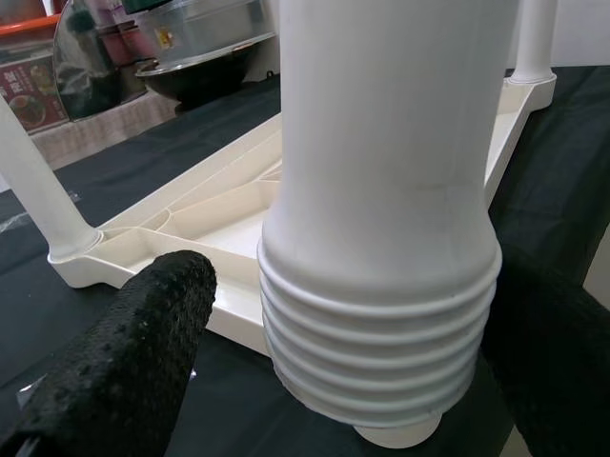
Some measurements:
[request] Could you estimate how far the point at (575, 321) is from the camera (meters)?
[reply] 0.06 meters
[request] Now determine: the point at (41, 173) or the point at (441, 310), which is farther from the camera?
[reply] the point at (41, 173)
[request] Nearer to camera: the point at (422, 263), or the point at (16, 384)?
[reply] the point at (422, 263)
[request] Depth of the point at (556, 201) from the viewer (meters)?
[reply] 0.34 meters
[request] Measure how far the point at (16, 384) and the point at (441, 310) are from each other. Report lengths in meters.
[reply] 0.37 meters
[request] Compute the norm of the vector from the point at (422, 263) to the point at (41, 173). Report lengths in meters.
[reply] 0.42 meters
